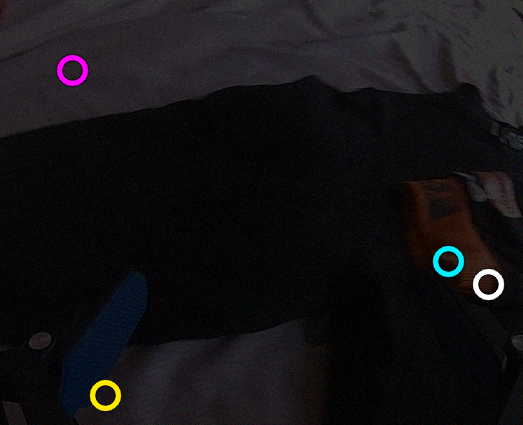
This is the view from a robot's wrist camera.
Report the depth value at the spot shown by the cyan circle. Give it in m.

0.182

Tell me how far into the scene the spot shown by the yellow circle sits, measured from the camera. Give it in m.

0.131

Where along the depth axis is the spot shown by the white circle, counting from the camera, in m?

0.178

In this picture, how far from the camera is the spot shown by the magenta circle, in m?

0.209

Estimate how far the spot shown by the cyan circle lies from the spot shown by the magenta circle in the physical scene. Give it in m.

0.295

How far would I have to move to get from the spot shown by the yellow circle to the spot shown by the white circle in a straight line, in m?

0.229

